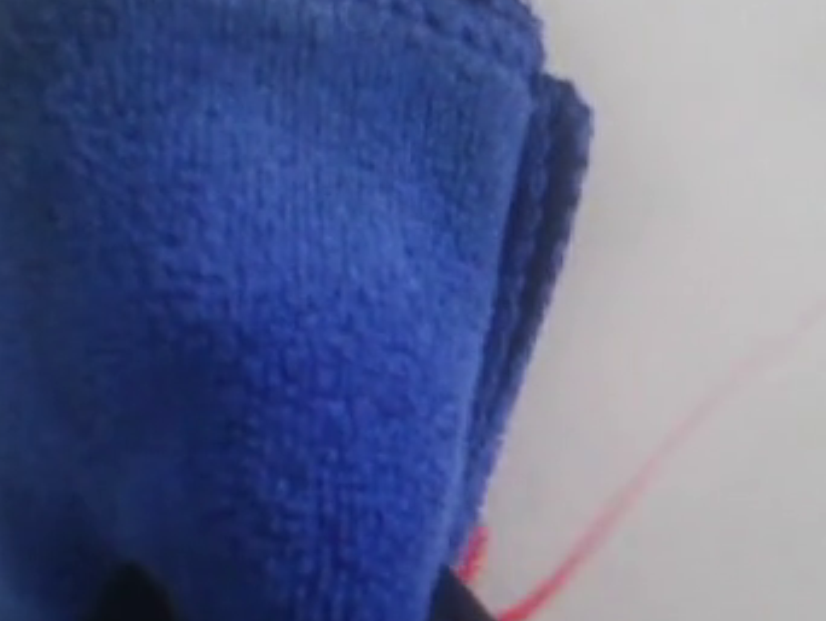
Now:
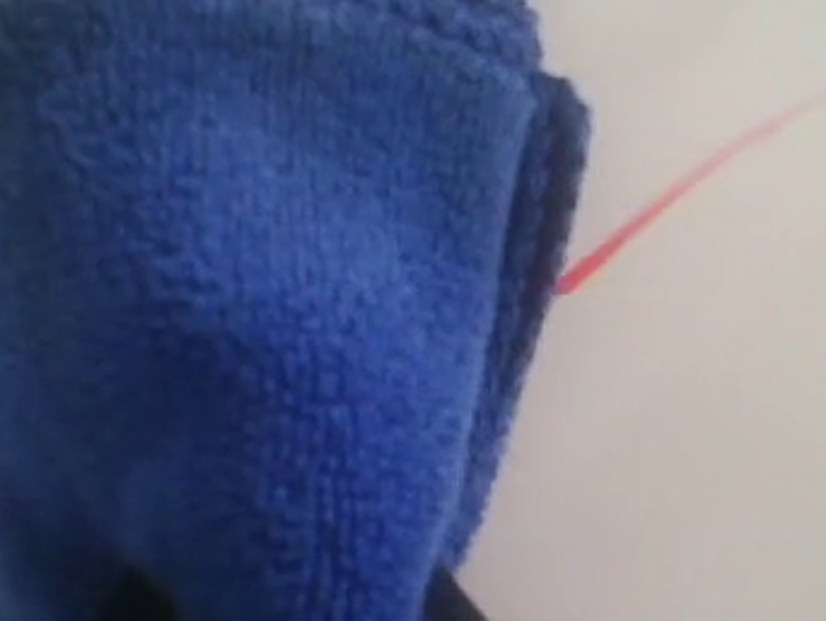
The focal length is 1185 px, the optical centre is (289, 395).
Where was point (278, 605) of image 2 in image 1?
moved
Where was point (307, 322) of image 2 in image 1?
moved
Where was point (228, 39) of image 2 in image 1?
moved
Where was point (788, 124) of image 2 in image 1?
out of view
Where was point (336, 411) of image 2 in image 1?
moved
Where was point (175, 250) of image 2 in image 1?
moved
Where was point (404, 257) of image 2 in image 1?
moved
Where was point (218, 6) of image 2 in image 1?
moved
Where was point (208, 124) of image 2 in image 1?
moved
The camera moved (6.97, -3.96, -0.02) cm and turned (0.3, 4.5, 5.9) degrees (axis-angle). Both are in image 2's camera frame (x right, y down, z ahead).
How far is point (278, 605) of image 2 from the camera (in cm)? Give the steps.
Same point in image 1: it moved, so can't triangulate
Depth ≈ 9.8 cm
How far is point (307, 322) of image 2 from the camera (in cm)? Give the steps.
Same point in image 1: it moved, so can't triangulate
Depth ≈ 9.7 cm
